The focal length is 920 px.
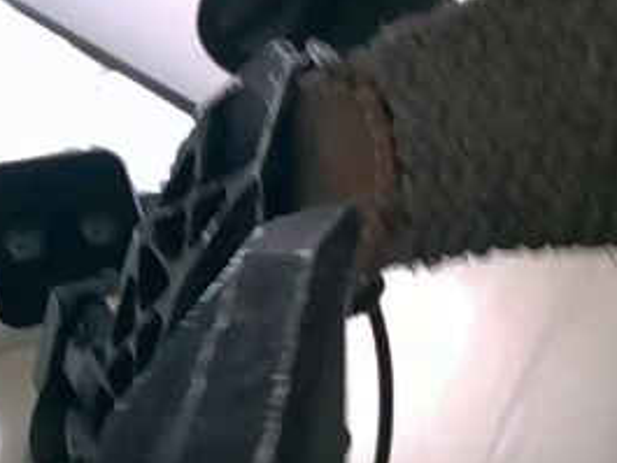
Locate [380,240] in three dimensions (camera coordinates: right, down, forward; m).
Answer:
(0.010, 0.001, 0.121)

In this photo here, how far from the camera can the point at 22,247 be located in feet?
0.715

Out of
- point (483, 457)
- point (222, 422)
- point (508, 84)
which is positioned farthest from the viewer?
point (483, 457)

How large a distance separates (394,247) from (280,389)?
0.180 feet

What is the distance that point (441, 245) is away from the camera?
111 millimetres

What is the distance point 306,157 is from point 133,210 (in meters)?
0.103

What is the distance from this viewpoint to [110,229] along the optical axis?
227mm

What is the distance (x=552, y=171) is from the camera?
9.1cm

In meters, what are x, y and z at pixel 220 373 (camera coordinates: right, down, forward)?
(-0.006, 0.010, 0.069)

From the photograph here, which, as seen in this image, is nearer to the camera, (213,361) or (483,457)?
(213,361)

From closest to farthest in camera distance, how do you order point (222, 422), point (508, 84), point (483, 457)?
point (222, 422) → point (508, 84) → point (483, 457)

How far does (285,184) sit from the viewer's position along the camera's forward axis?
14.1 centimetres

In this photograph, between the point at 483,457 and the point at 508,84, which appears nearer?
the point at 508,84

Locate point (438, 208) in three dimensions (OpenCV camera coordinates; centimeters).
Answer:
(1.6, -0.3, 11.0)

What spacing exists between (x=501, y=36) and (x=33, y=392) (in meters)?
0.155

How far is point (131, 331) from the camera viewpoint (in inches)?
6.99

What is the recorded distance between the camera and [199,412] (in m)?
0.066

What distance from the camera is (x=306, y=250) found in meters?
0.084

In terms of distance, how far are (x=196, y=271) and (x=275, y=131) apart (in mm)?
28

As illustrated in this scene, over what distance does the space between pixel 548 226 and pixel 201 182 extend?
7.3 centimetres

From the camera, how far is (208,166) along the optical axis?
0.498ft
